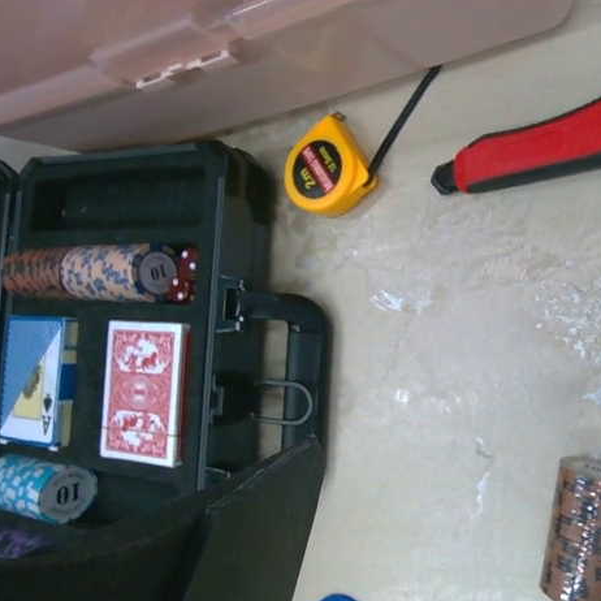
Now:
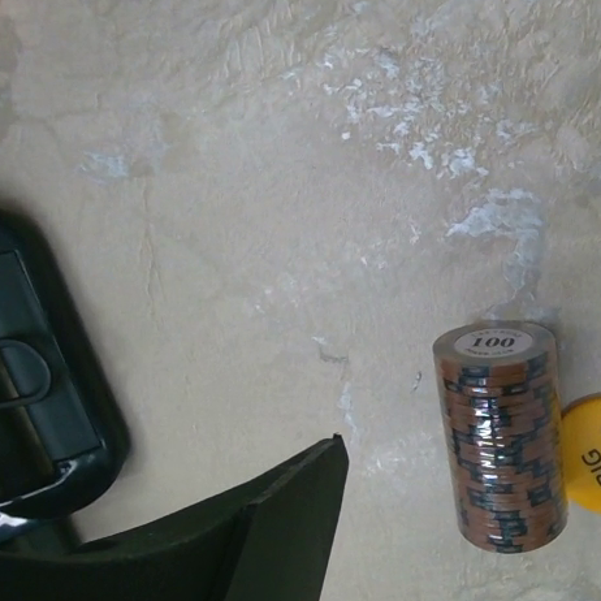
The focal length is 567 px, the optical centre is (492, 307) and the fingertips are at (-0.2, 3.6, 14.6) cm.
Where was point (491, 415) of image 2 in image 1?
[587, 509]
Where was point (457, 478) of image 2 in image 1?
[552, 548]
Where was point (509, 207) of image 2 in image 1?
out of view
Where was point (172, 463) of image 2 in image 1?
[347, 493]
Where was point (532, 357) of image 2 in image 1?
out of view
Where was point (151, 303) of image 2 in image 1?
[380, 386]
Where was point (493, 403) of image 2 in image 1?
[590, 502]
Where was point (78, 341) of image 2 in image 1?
[326, 396]
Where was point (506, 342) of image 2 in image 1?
out of view
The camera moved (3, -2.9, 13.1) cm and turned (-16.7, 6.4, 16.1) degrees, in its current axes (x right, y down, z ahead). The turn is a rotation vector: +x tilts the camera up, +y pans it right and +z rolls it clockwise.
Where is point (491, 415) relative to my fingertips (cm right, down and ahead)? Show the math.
Same point in image 1: (587, 509)
Lens distortion: small
Corrected for the turn = (587, 509) rotated by (16.7, -6.4, -16.1) degrees = (546, 313)
Disparity in y = 313 − 415 = -102 px
Pixels from centre = 313 − 307 = 6 px
Depth = (focal length × move down − pixels from centre × move ahead) ÷ disparity = (567 × (-2.9) − 6 × 13.1) ÷ (-102) = (-1644.3 − 78.6) ÷ (-102) = -1722.9 ÷ (-102) = 16.9 cm
Right of the camera = (x − centre x) × depth ÷ focal length = (491 − 492) × 16.9 ÷ 567 = 0.0 cm
Down from the camera = (y − centre y) × depth ÷ focal length = (415 − 307) × 16.9 ÷ 567 = 3.2 cm
From the fingertips = (right, down, depth) − fingertips = (0.0, 3.2, 16.9) − (-0.2, 3.6, 14.6) = (0.2, -0.4, 2.3) cm
Would the fingertips close on that exact spot? no
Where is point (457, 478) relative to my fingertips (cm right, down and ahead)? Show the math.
Same point in image 1: (552, 548)
Lens distortion: small
Corrected for the turn = (552, 548) rotated by (16.7, -6.4, -16.1) degrees = (524, 355)
Disparity in y = 355 − 478 = -123 px
Pixels from centre = 355 − 307 = 48 px
Depth = (focal length × move down − pixels from centre × move ahead) ÷ disparity = (567 × (-2.9) − 48 × 13.1) ÷ (-123) = (-1644.3 − 628.8) ÷ (-123) = -2273.1 ÷ (-123) = 18.5 cm
Right of the camera = (x − centre x) × depth ÷ focal length = (457 − 492) × 18.5 ÷ 567 = -1.1 cm
Down from the camera = (y − centre y) × depth ÷ focal length = (478 − 307) × 18.5 ÷ 567 = 5.6 cm
From the fingertips = (right, down, depth) − fingertips = (-1.1, 5.6, 18.5) − (-0.2, 3.6, 14.6) = (-0.9, 2.0, 3.9) cm
Would the fingertips close on that exact spot? no
